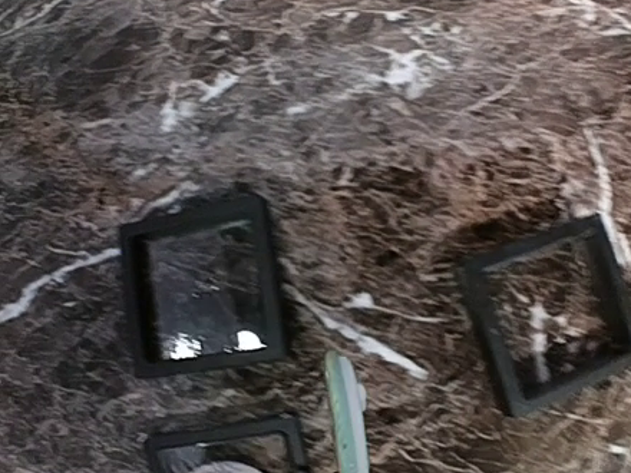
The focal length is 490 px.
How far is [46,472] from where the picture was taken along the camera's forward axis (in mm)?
199

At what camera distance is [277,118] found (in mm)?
227

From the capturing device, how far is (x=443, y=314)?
0.668 ft

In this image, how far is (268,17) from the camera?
0.785 ft

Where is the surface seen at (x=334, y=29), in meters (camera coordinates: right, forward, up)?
(0.009, 0.235, 0.105)

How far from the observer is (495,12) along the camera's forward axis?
232 mm

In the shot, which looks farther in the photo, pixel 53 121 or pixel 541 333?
pixel 53 121

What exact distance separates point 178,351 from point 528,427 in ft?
0.518

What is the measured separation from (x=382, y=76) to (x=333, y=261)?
0.304 ft

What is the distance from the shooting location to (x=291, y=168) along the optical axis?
8.70 inches

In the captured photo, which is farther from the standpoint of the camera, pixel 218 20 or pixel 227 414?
pixel 218 20

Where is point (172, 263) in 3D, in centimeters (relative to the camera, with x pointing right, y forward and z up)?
(-6.4, 21.5, -1.2)

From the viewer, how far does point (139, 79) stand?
237 mm

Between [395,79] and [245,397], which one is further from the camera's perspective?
[395,79]

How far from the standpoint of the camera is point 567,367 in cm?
19.4

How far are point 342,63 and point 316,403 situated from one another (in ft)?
0.518

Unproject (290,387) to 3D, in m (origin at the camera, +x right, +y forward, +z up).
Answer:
(-0.011, 0.201, -0.064)

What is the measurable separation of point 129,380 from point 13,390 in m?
0.070

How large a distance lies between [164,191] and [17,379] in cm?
12.2

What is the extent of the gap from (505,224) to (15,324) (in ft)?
0.796

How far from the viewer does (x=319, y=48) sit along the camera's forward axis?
0.233 meters
